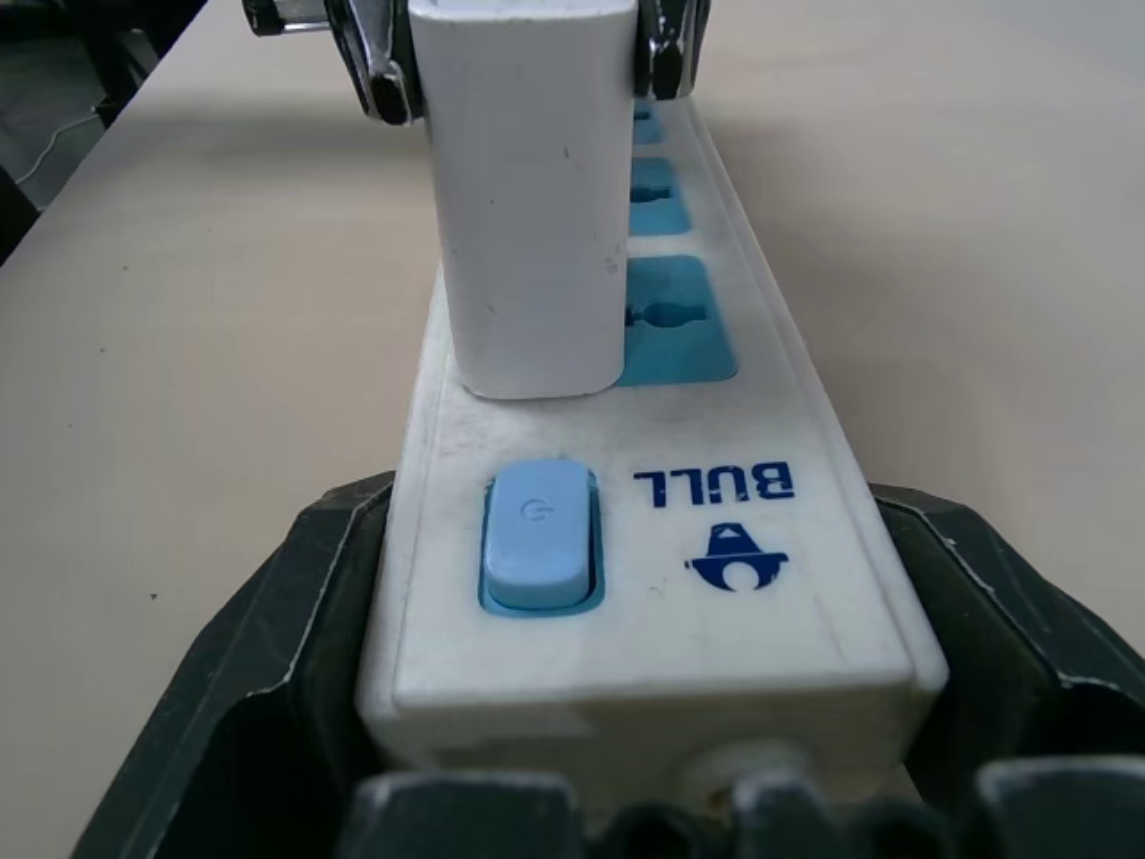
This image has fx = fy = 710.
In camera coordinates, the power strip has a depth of three inches.
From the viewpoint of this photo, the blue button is three inches away.
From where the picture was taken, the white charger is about three inches away.
